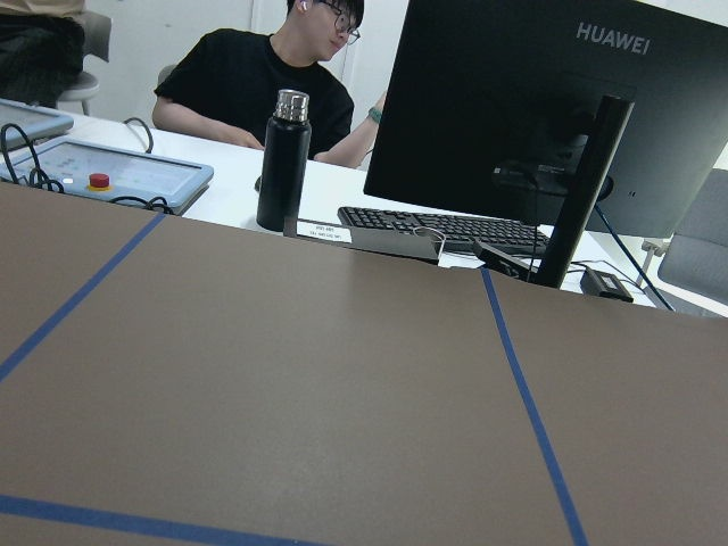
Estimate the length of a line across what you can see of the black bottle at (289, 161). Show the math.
Actual size: about 6.5 cm
Edges: (264, 158), (304, 163)
Apparent size = sqrt((304 - 264)^2 + (163 - 158)^2) = 40 px
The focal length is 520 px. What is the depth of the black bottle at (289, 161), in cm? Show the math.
Depth = focal length * actual size / apparent size = 520 * 6.5 / 40 = 84.5 cm
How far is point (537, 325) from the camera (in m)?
0.57
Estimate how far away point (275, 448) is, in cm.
35.3
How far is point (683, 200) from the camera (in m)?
0.82
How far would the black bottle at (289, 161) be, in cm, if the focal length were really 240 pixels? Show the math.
Depth = focal length * actual size / apparent size = 240 * 6.5 / 40 = 39.0 cm
